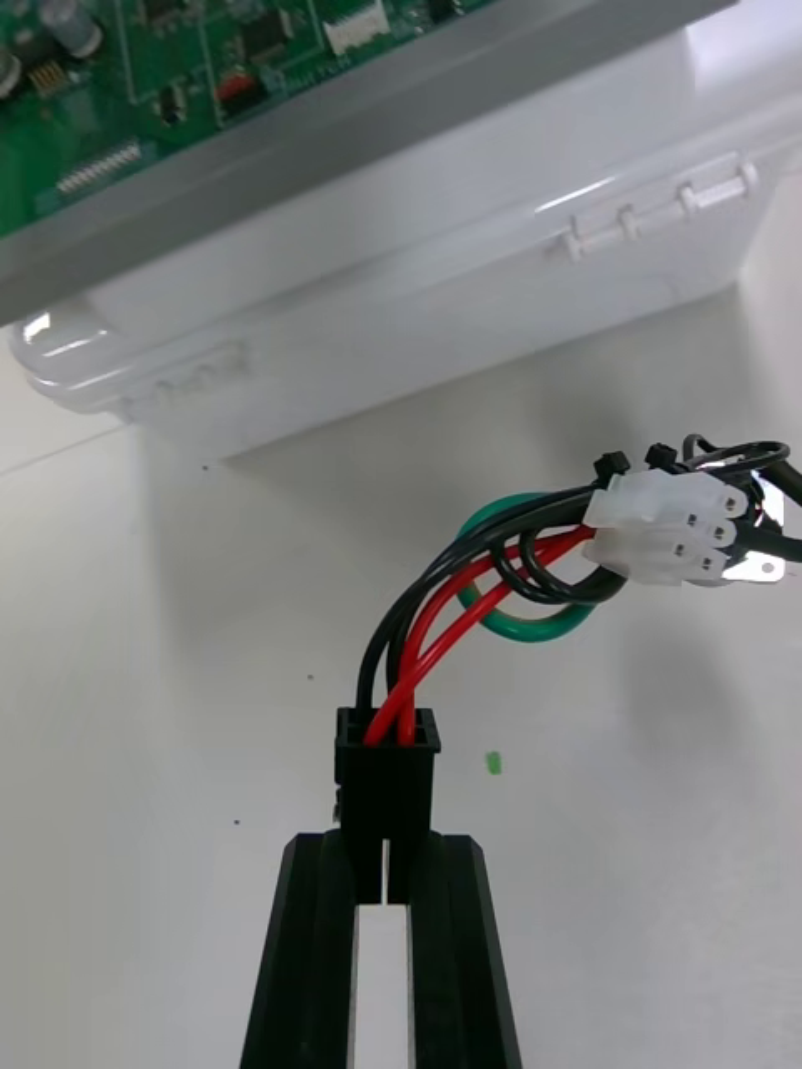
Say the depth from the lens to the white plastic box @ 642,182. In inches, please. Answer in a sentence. The depth is 6.6 inches.
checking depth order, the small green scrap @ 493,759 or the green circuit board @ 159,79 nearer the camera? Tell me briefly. Closer: the green circuit board
